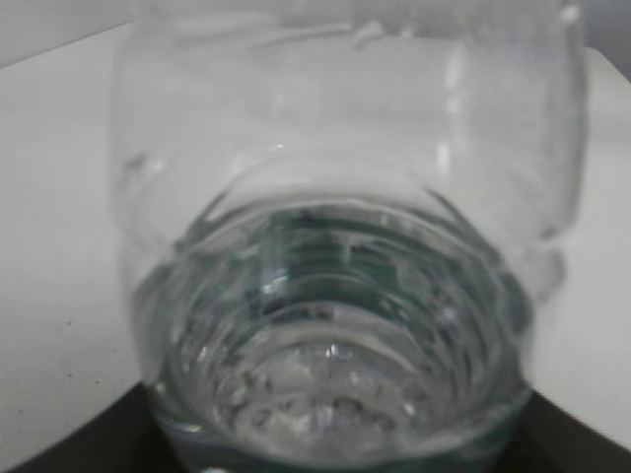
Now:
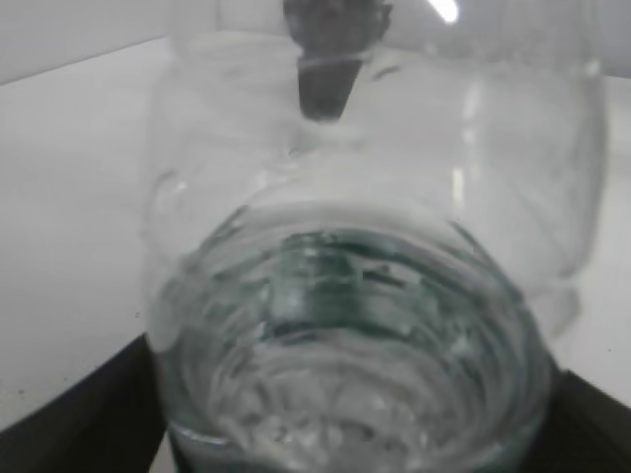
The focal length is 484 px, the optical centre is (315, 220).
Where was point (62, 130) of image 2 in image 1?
out of view
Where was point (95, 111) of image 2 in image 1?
[19, 120]
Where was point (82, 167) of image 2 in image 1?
[6, 178]
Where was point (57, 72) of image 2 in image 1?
out of view
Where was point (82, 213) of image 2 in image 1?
[7, 226]
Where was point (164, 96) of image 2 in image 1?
[92, 97]
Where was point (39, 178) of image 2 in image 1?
out of view
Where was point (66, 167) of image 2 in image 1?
out of view
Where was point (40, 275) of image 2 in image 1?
out of view
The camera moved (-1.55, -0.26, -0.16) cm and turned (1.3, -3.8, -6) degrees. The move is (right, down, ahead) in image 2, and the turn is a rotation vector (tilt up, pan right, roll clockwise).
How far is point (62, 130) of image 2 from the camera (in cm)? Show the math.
Same point in image 1: out of view, so can't triangulate
Estimated depth ≈ 34.4 cm
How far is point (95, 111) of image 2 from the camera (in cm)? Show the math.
Same point in image 1: (19, 120)
Lens distortion: small
Corrected for the turn = (19, 120) rotated by (-1.3, 3.8, 6) degrees = (74, 107)
Parallax in x = 74 - 95 = -21 px
Pixels from centre = 74 - 315 = -241 px
Depth = (focal length × move right - pixels from centre × move ahead) / parallax = (484 × (-1.55) - (-241) × (-0.16)) / (-21) = (-750.2 - 38.56) / (-21) = -788.76 / (-21) = 37.6 cm
